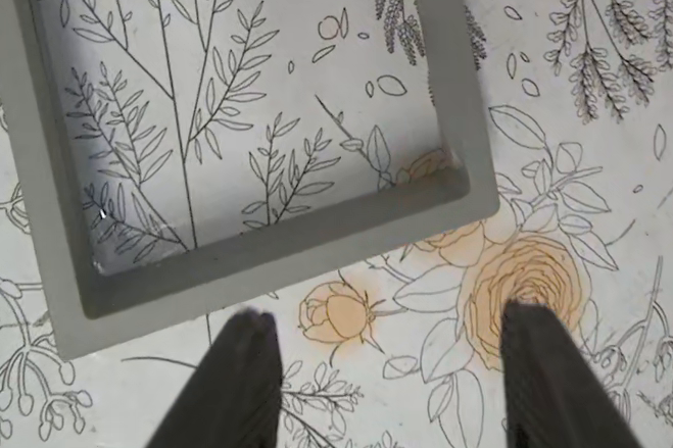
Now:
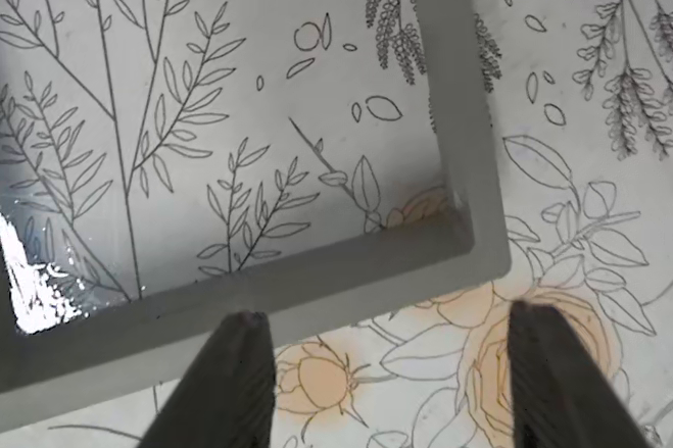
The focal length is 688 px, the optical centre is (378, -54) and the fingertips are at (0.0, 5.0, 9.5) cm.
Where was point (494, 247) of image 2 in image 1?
[485, 197]
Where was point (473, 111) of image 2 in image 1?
[465, 87]
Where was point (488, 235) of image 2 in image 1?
[480, 188]
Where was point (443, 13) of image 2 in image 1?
[439, 7]
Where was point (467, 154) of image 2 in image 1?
[461, 122]
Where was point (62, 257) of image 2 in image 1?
[132, 215]
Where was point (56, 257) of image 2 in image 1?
[127, 215]
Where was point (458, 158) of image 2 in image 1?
[453, 125]
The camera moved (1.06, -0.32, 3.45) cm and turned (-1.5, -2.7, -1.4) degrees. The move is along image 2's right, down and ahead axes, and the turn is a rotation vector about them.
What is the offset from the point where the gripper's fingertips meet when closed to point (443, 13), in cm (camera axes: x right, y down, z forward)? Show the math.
In image 1: (439, 7)
Lens distortion: small
With the camera's turn undone = (439, 7) rotated by (1.5, 2.7, 1.4) degrees = (470, -9)
Shift in x = 470 - 443 = 27 px
Pixels from centre = 470 - 378 = 92 px
Depth = (focal length · move right - pixels from centre · move ahead) / shift = (688 · 1.06 - 92 · 3.45) / 27 = (729.28 - 317.4) / 27 = 411.88 / 27 = 15.3 cm
Right of the camera = (x - centre x) · depth / focal length = (443 - 378) · 15.3 / 688 = 1.4 cm
Down from the camera = (y - centre y) · depth / focal length = (13 - (-54)) · 15.3 / 688 = 1.5 cm
Offset = (right, down, depth) - fingertips = (1.4, 1.5, 15.3) - (0.0, 5.0, 9.5) = (1.4, -3.5, 5.8) cm
Between the fingers? no
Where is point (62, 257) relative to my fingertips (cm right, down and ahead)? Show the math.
In image 1: (132, 215)
Lens distortion: small
With the camera's turn undone = (132, 215) rotated by (1.5, 2.7, 1.4) degrees = (164, 185)
Shift in x = 164 - 62 = 102 px
Pixels from centre = 164 - 378 = -214 px
Depth = (focal length · move right - pixels from centre · move ahead) / shift = (688 · 1.06 - (-214) · 3.45) / 102 = (729.28 - (-738.3)) / 102 = 1467.58 / 102 = 14.4 cm
Right of the camera ≈ -6.6 cm
Down from the camera ≈ 6.1 cm
Offset = (right, down, depth) - fingertips = (-6.6, 6.1, 14.4) - (0.0, 5.0, 9.5) = (-6.6, 1.1, 4.9) cm
Between the fingers? no
